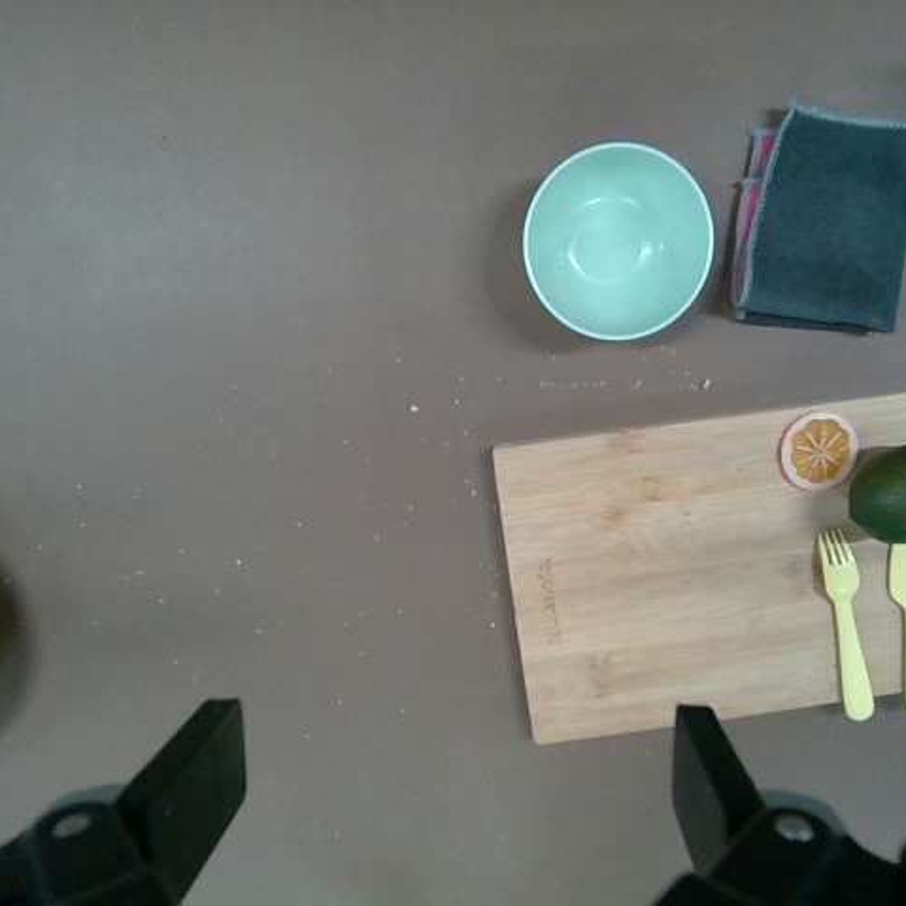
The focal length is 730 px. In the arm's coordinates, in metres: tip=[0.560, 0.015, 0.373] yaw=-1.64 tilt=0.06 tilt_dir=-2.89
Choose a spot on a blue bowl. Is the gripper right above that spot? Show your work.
Blue bowl: at (620, 231)
Where the gripper would land: (484, 449)
Error right in the picture ~ 0.095 m
Error up in the picture ~ 0.150 m
Picture right, in the arm's axes = (cos(yaw), sin(yaw)) = (cos(-1.64), sin(-1.64)) = (-0.069, -0.998)
Picture up, in the arm's axes = (-sin(yaw), cos(yaw)) = (0.998, -0.069)
Move = error right * picture right + error up * picture up = 0.095 * (-0.069, -0.998) + 0.150 * (0.998, -0.069) = (0.143, -0.105) m
New position = tip + move = (0.560, 0.015) + (0.143, -0.105) = (0.703, -0.090) m
Length of the move = sqrt(0.143**2 + (-0.105)**2) = 0.177 m
Lined up (within 0.02 m)? 0.177 >= 0.02, so no
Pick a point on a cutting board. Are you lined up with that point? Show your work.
Cutting board: at (667, 586)
Where the gripper would land: (484, 449)
Error right in the picture ~ 0.134 m
Error up in the picture ~ -0.104 m
Picture right, in the arm's axes = (cos(yaw), sin(yaw)) = (cos(-1.64), sin(-1.64)) = (-0.069, -0.998)
Picture up, in the arm's axes = (-sin(yaw), cos(yaw)) = (0.998, -0.069)
Move = error right * picture right + error up * picture up = 0.134 * (-0.069, -0.998) + (-0.104) * (0.998, -0.069) = (-0.113, -0.127) m
New position = tip + move = (0.560, 0.015) + (-0.113, -0.127) = (0.447, -0.112) m
Length of the move = sqrt((-0.113)**2 + (-0.127)**2) = 0.170 m
Lined up (within 0.02 m)? 0.170 >= 0.02, so no
